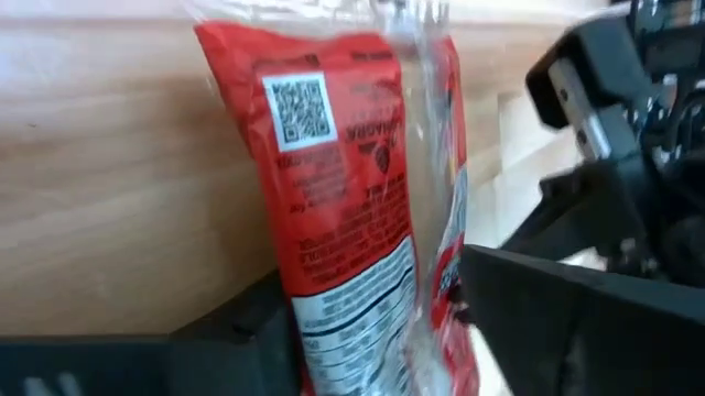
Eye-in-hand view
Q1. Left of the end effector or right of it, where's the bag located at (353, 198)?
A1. left

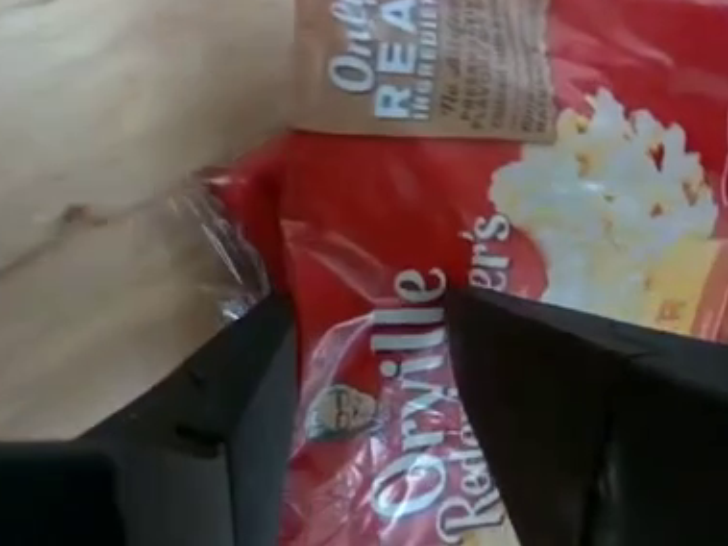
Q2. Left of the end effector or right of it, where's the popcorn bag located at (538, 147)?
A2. right

